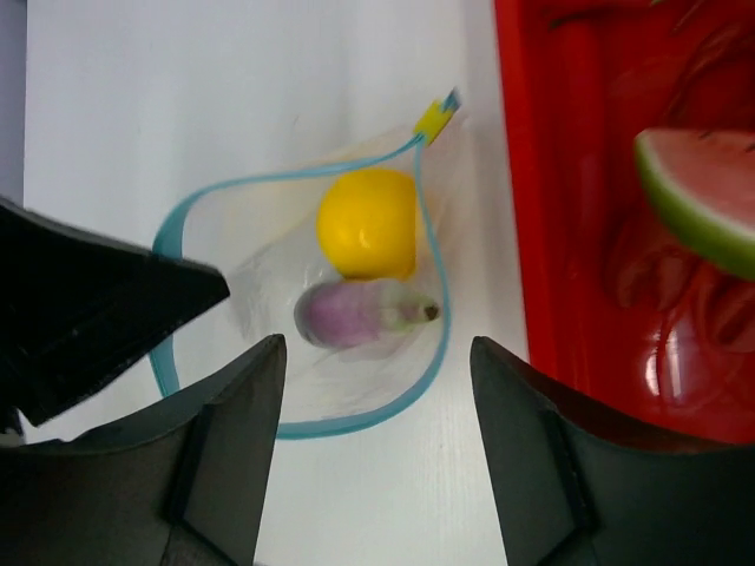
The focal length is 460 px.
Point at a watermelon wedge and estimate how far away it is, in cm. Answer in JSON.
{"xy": [696, 171], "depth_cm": 19.6}
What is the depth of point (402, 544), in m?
0.341
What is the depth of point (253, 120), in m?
0.424
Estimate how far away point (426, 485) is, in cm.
33.3
